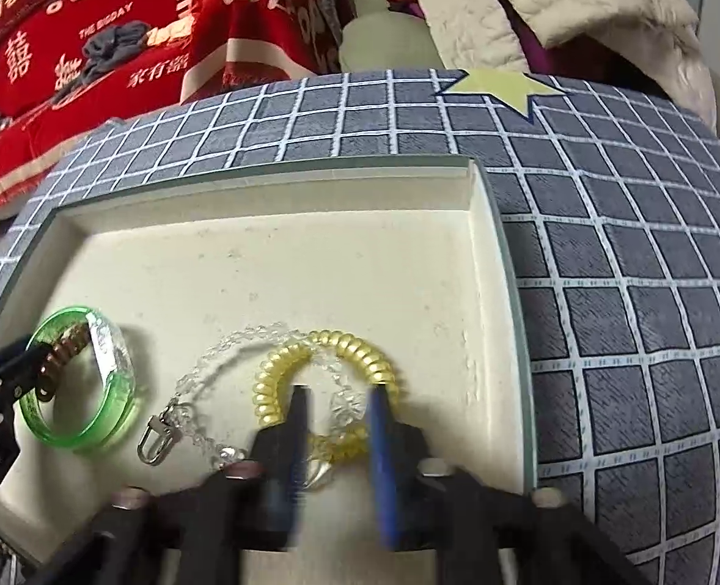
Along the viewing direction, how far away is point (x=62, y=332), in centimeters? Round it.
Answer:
About 16cm.
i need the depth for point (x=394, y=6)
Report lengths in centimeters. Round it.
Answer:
I'd say 66cm.
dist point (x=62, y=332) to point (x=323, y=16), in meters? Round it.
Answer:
Approximately 1.03m.
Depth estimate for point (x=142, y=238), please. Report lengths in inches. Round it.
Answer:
Point (x=142, y=238) sits about 8in away.
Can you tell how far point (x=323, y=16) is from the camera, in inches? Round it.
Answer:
Roughly 33in from the viewpoint.
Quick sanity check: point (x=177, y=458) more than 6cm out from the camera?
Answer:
Yes.
